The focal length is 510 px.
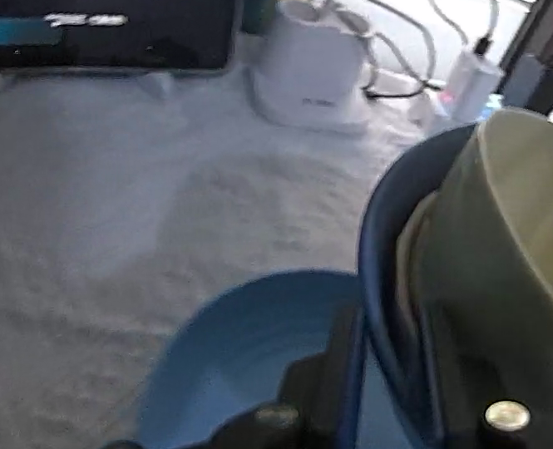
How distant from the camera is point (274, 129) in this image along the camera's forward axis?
392 mm

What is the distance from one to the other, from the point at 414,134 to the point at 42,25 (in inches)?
12.96

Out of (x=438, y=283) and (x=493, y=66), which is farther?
(x=493, y=66)

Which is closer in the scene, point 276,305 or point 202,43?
point 276,305

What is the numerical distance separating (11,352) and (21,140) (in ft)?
0.49

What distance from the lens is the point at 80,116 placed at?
0.34 m

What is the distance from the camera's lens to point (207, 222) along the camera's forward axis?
310mm

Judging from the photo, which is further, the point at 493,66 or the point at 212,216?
the point at 493,66

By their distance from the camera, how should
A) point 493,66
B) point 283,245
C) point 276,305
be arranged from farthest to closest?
point 493,66
point 283,245
point 276,305

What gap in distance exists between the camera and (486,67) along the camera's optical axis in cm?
40.5

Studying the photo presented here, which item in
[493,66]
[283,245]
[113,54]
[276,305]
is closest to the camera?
[276,305]

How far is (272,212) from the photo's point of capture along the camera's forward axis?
0.33 metres

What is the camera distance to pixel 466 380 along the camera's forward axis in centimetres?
8.4

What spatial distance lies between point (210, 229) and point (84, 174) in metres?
0.09

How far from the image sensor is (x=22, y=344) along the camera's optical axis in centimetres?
22.2

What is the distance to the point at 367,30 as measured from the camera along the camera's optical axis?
1.366 feet

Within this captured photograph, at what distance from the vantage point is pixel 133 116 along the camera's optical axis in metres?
0.35

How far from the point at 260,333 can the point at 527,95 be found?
1.206 ft

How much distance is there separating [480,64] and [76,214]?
1.140 ft

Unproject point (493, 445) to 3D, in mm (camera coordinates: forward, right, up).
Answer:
(69, 32, -35)

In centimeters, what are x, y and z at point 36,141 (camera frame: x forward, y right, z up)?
(30.9, -16.2, 5.1)

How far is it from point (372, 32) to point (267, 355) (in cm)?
29.8

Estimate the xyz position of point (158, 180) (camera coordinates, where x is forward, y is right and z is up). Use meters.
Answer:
(0.321, -0.076, 0.027)
